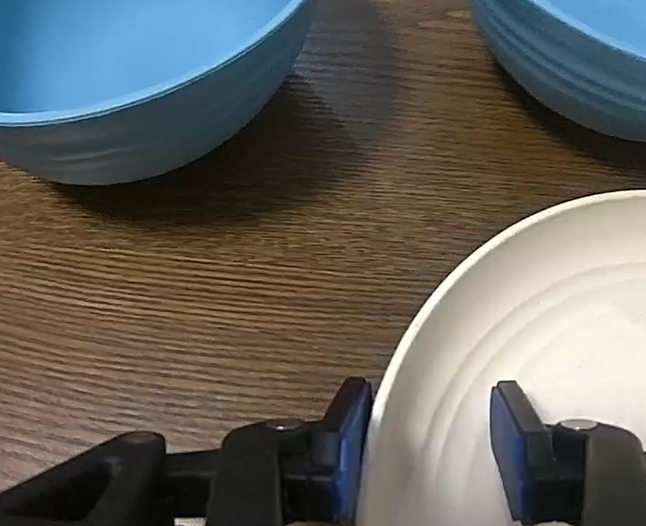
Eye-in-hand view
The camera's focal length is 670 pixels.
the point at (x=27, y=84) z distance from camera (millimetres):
239
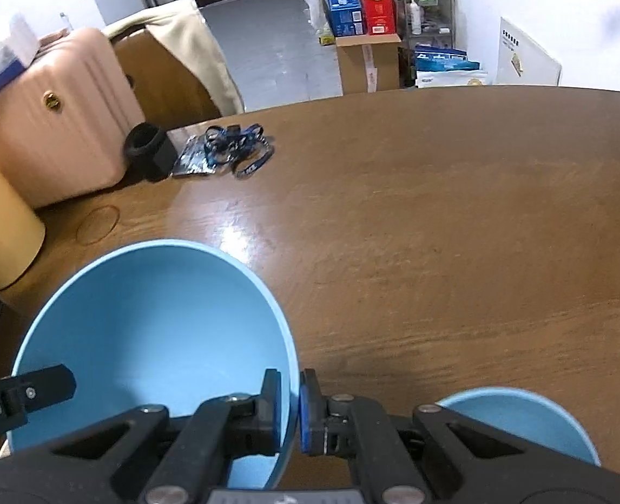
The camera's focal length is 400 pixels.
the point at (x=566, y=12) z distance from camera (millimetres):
809
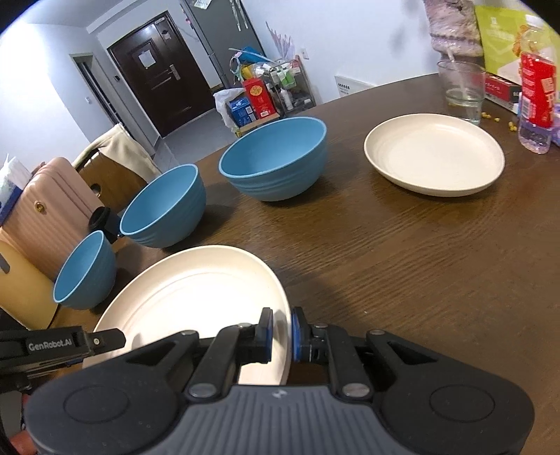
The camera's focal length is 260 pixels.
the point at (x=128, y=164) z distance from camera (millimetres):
619
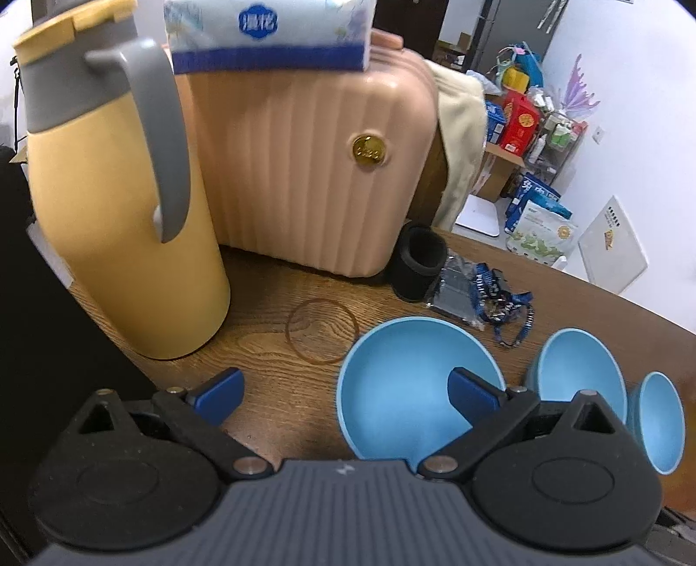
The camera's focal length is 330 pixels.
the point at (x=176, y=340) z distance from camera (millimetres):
277
